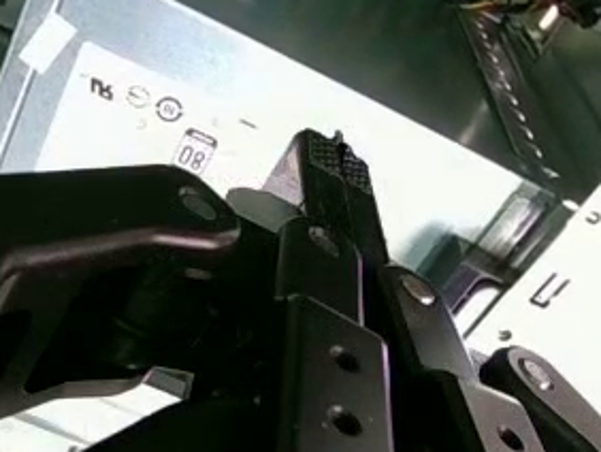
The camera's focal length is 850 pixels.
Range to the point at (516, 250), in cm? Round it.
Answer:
22
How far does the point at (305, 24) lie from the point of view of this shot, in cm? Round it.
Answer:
23
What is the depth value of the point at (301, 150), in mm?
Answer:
158
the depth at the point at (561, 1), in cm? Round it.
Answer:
22
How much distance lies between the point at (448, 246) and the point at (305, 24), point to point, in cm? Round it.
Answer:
7
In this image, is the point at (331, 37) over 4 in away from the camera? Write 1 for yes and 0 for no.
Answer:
1
